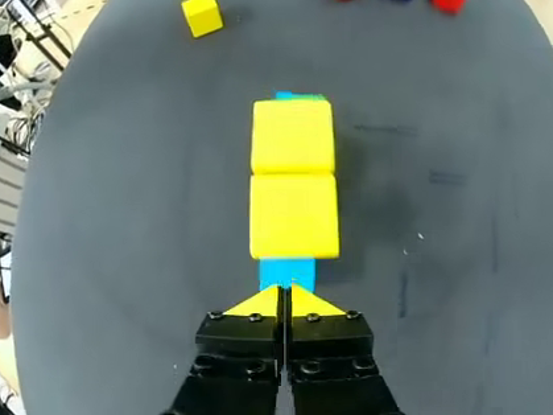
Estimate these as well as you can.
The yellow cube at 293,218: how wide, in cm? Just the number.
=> 3.1
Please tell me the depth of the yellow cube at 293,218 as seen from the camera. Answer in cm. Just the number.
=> 9.6
